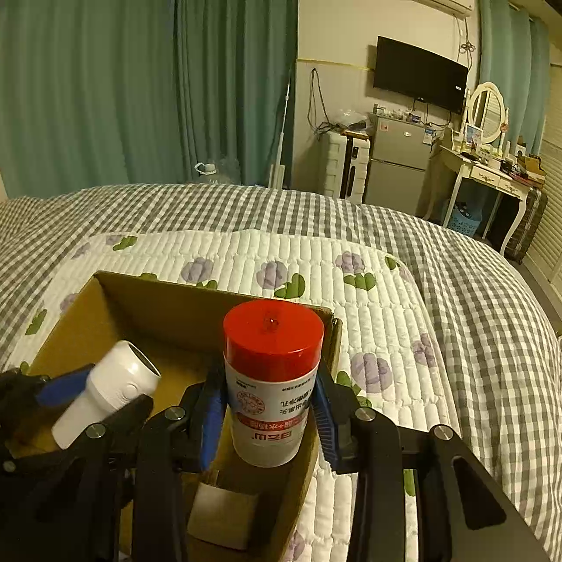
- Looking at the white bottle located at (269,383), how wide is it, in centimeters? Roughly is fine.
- 3 cm.
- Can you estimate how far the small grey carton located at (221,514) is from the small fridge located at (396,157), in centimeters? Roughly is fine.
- 185 cm.
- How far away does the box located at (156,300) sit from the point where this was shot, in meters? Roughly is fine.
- 0.22 m.
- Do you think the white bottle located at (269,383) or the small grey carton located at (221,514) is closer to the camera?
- The white bottle.
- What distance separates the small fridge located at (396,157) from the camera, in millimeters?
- 1423 mm.
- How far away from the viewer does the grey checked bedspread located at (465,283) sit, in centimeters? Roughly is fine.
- 32 cm.
